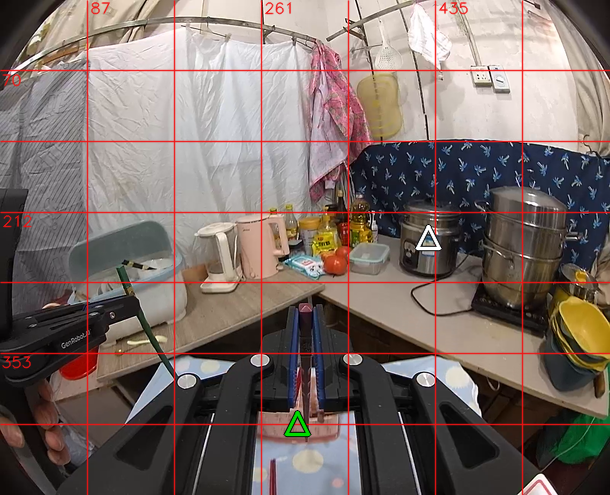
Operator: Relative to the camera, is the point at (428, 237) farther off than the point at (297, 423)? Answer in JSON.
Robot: {"result": true}
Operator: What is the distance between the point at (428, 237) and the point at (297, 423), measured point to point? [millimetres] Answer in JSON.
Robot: {"result_mm": 701}
